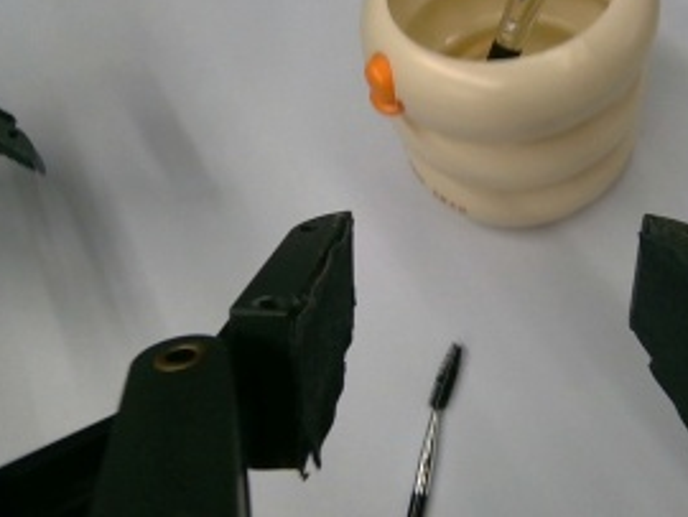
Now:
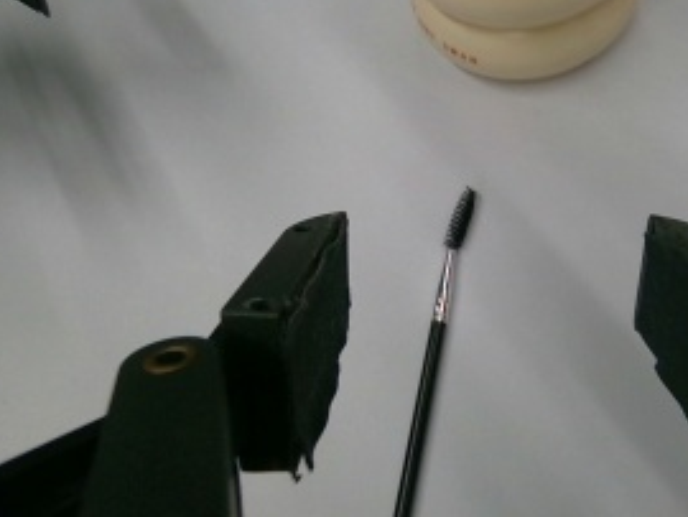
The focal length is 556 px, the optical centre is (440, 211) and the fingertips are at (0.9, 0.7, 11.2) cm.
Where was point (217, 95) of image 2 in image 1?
[210, 218]
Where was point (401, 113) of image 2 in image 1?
[392, 254]
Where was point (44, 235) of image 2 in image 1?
[34, 352]
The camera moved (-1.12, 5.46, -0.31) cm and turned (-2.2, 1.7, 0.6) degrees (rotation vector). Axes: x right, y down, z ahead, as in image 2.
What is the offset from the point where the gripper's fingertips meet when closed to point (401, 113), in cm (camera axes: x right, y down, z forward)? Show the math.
In image 1: (392, 254)
Lens distortion: small
With the camera's turn undone = (392, 254) rotated by (2.2, -1.7, -0.6) degrees = (376, 233)
Disparity in y = 233 - 113 = 120 px
Pixels from centre = 233 - 211 = 22 px
Depth = (focal length × move down - pixels from centre × move ahead) / disparity = (556 × 5.46 - 22 × (-0.31)) / 120 = (3035.76 - (-6.82)) / 120 = 3042.58 / 120 = 25.4 cm
Right of the camera = (x - centre x) × depth / focal length = (401 - 440) × 25.4 / 556 = -1.8 cm
Down from the camera = (y - centre y) × depth / focal length = (113 - 211) × 25.4 / 556 = -4.5 cm
Offset = (right, down, depth) - fingertips = (-1.8, -4.5, 25.4) - (0.9, 0.7, 11.2) = (-2.7, -5.2, 14.2) cm
Between the fingers? no
